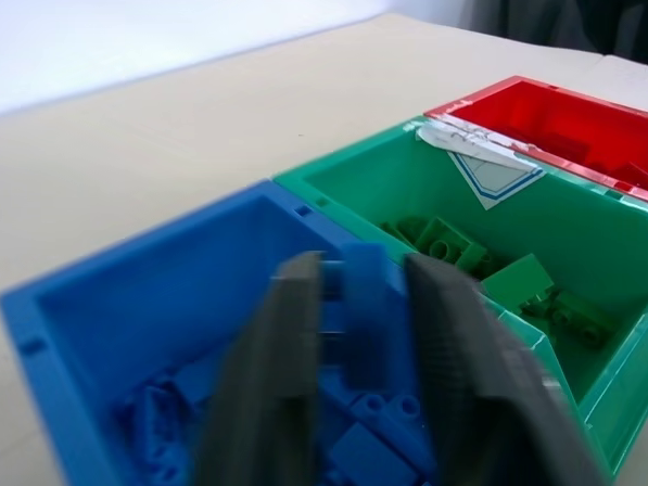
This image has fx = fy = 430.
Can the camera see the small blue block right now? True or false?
true
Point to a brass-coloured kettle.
I don't see the brass-coloured kettle anywhere in the frame.
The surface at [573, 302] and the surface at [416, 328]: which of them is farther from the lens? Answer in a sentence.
Checking the surface at [573, 302] against the surface at [416, 328], the farther from the camera turns out to be the surface at [573, 302].
